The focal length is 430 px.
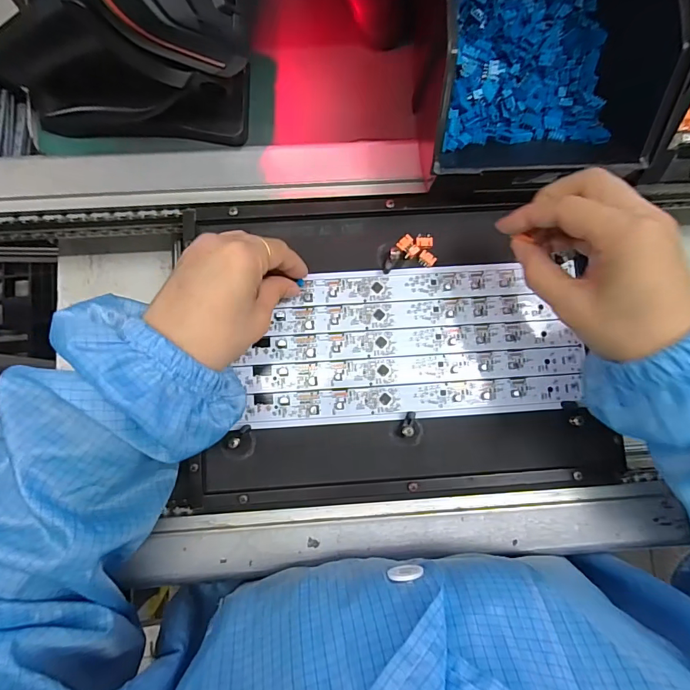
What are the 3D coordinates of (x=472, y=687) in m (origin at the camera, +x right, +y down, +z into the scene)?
(0.052, 0.141, 0.178)

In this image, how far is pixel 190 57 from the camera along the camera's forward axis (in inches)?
10.47

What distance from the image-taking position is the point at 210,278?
0.797ft

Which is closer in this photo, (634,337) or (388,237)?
(634,337)

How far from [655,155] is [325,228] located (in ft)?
0.771

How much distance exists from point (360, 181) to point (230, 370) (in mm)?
183

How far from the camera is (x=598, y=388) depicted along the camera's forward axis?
0.258 m

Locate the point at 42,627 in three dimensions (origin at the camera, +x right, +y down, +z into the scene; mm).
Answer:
(-161, 150, 230)

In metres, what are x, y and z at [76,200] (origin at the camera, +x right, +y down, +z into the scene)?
(-0.212, -0.114, 0.341)

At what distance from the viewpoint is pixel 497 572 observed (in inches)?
9.43

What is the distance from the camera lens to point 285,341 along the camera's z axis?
0.344 metres

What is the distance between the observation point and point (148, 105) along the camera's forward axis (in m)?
0.328

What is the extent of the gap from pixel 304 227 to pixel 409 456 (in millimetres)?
201

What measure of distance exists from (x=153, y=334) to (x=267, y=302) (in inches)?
3.00

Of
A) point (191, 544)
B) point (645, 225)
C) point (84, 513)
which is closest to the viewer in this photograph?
point (645, 225)

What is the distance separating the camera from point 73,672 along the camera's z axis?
0.848 feet

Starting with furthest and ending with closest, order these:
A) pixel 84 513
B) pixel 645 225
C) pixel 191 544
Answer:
1. pixel 191 544
2. pixel 84 513
3. pixel 645 225

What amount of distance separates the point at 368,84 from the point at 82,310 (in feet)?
0.936

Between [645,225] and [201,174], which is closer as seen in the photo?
[645,225]

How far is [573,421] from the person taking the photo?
33.2 cm

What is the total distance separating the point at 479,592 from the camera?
22.5 cm

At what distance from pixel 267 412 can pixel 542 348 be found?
8.87 inches

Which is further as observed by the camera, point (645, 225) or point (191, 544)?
point (191, 544)
